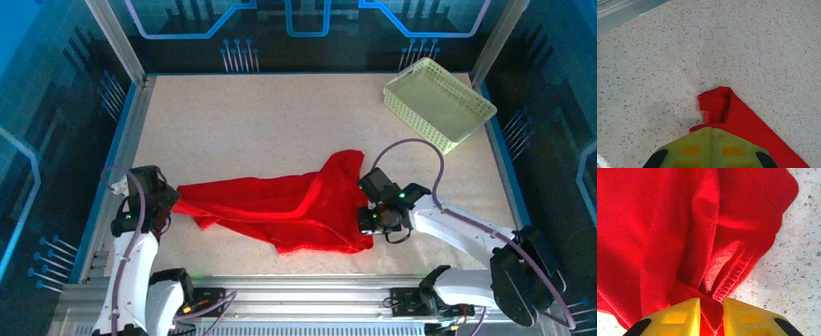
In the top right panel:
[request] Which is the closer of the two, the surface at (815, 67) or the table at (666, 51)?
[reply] The table at (666, 51)
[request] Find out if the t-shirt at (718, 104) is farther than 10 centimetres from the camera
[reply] Yes
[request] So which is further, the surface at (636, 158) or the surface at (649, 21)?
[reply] The surface at (649, 21)
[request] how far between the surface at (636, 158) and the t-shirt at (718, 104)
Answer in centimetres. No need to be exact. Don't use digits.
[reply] Twelve centimetres
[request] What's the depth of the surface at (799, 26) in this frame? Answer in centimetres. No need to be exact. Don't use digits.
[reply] Thirty centimetres
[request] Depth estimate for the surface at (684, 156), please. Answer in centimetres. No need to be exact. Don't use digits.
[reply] Six centimetres
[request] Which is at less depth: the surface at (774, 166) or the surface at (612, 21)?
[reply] The surface at (774, 166)
